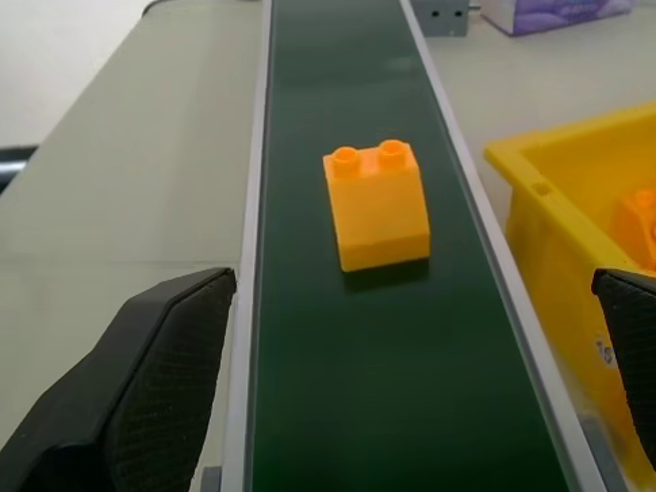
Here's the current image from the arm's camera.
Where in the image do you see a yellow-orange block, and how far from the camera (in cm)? (376, 203), 17.2 cm
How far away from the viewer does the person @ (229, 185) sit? This image doesn't seem to have a person in it.
